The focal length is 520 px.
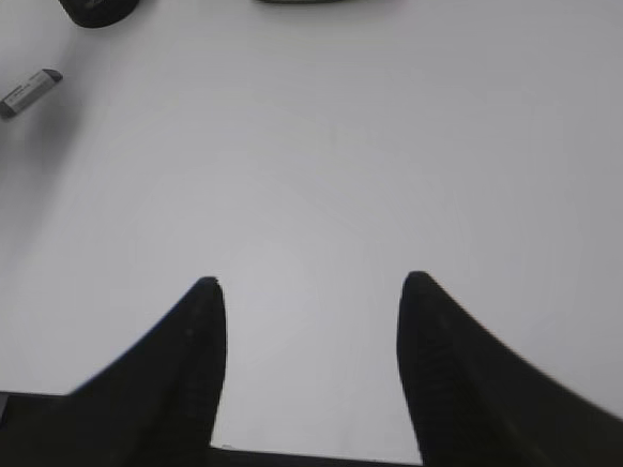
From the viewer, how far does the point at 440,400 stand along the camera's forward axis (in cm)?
9.2

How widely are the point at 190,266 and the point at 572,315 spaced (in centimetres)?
25.8

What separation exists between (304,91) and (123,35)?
0.666ft

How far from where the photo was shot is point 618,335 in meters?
0.321

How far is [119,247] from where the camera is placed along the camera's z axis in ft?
1.314

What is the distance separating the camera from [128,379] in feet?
0.261

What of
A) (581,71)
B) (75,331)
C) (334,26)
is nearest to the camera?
(75,331)

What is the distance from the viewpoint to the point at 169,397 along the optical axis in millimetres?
81

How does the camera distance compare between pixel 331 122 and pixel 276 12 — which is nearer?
pixel 331 122

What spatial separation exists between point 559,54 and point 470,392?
0.423 m

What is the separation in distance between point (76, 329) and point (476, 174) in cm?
30.6

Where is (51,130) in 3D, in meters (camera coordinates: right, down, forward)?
(-0.229, -0.091, 0.466)

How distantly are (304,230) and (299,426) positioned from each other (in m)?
0.132

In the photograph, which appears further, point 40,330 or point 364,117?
point 364,117

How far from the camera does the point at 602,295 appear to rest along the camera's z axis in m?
0.333

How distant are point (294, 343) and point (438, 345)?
0.868ft

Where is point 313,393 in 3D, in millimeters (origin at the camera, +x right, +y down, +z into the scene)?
(1, 99, 333)

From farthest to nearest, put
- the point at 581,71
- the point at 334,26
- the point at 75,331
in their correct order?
the point at 334,26 > the point at 581,71 > the point at 75,331

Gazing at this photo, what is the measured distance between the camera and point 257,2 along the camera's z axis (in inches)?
19.78

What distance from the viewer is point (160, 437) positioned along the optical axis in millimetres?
76

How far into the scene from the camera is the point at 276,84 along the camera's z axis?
45.2cm

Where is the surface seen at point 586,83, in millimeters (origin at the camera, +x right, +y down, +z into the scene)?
(214, -117, 404)

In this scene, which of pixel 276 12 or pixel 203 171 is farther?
pixel 276 12
